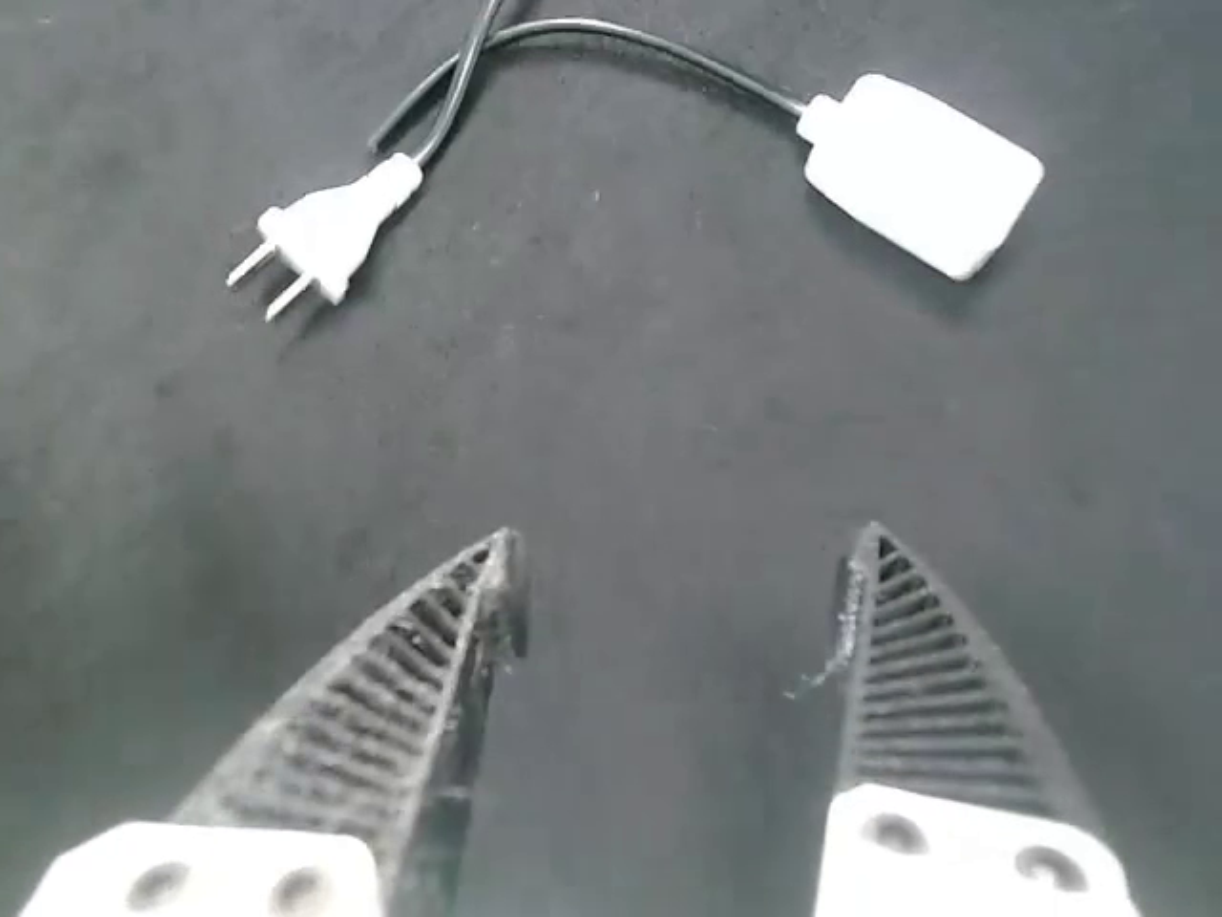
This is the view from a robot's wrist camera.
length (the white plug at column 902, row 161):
6cm
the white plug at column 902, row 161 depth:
22cm
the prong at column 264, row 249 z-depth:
22cm
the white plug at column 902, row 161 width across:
4cm
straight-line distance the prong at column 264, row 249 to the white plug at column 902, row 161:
16cm
